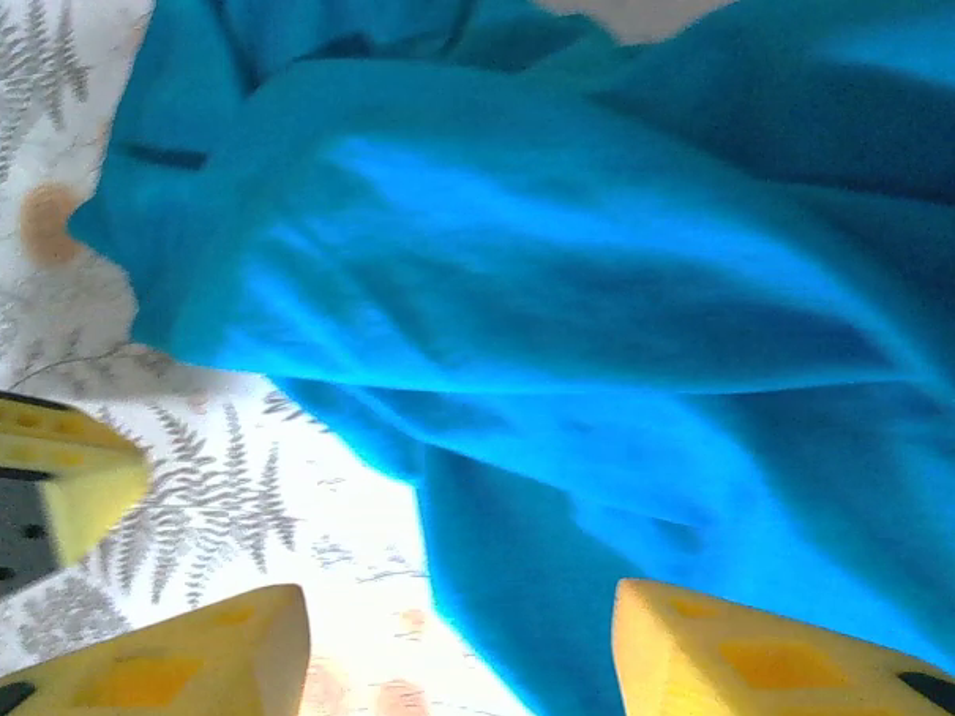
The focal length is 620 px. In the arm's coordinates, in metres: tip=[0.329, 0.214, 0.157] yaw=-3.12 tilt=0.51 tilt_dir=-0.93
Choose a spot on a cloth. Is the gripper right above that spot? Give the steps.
Cloth: at (576, 268)
Going straight down, the gripper lands at: (556, 486)
Error right in the picture ≈ 0.011 m
Error up in the picture ≈ 0.058 m
Picture right, in the arm's axes = (cos(yaw), sin(yaw)) = (cos(-3.12), sin(-3.12)) = (-1.000, -0.022)
Picture up, in the arm's axes = (-sin(yaw), cos(yaw)) = (0.022, -1.000)
Move = error right × picture right + error up × picture up = 0.011 × (-1.000, -0.022) + 0.058 × (0.022, -1.000) = (-0.010, -0.058) m
New position = tip + move = (0.329, 0.214) + (-0.010, -0.058) = (0.319, 0.156) m
Distance to move = √((-0.010)² + (-0.058)²) = 0.059 m
Lined up (within 0.02 m)? 0.059 ≥ 0.02, so no
